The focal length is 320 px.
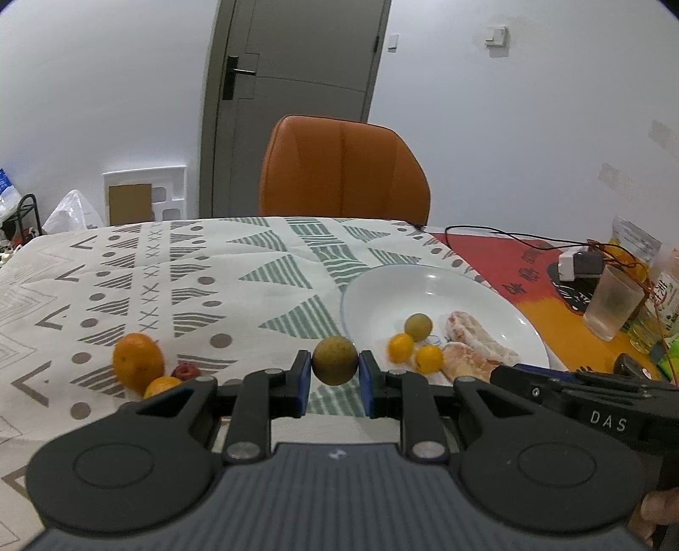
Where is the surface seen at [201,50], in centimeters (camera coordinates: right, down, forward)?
(-65.7, -112.8, 111.4)

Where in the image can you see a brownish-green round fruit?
(334, 360)

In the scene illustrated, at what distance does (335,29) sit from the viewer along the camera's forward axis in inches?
50.09

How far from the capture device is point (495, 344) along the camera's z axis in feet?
0.920

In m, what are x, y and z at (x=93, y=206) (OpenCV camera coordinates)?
(-1.297, -0.410, 1.280)

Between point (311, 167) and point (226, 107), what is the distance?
3.260ft

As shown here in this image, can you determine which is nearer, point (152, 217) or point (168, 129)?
point (168, 129)

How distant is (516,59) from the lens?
2.385 feet

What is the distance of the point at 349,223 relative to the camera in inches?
20.59

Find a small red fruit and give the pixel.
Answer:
(187,372)

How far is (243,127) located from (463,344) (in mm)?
1552

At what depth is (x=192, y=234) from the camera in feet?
1.334

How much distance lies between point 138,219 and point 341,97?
1266 mm

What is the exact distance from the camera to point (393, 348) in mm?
257

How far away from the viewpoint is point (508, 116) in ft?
2.750

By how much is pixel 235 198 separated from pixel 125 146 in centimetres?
68.8

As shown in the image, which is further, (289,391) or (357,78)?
(357,78)

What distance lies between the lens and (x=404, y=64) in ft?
4.164

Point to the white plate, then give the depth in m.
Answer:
(374, 293), 0.312 m

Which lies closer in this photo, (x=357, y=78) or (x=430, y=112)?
(x=430, y=112)

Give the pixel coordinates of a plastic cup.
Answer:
(611, 303)

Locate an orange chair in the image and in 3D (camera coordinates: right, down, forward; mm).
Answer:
[344, 170], at (19, -295, 786)
